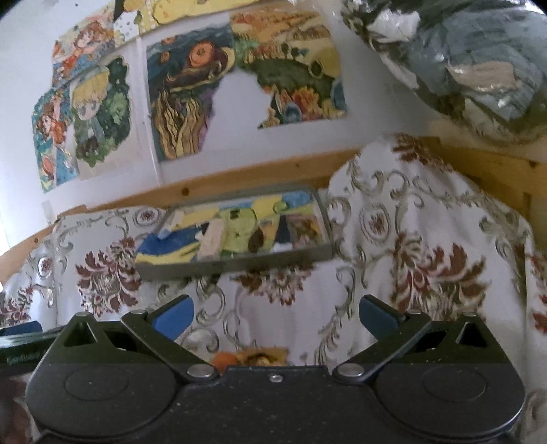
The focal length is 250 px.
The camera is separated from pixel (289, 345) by 31.7 cm.
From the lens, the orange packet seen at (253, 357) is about 29.8 cm away.
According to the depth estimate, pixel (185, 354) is 6.2 cm from the camera.
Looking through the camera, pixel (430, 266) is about 26.8 cm away.
